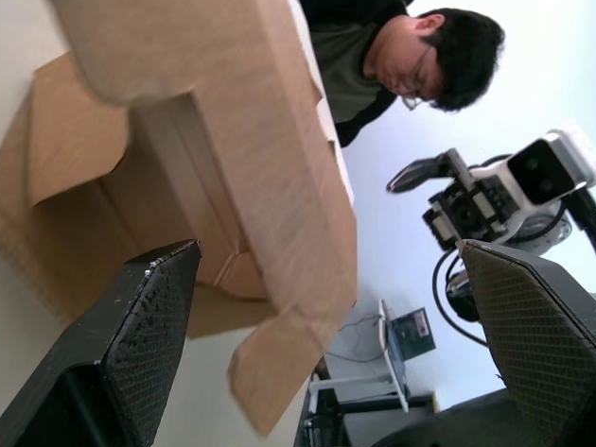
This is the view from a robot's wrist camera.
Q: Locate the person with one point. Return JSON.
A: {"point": [400, 53]}
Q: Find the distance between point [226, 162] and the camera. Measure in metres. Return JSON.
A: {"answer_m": 0.086}
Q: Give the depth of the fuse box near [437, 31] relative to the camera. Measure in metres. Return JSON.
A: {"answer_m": null}
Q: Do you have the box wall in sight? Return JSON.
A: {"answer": true}
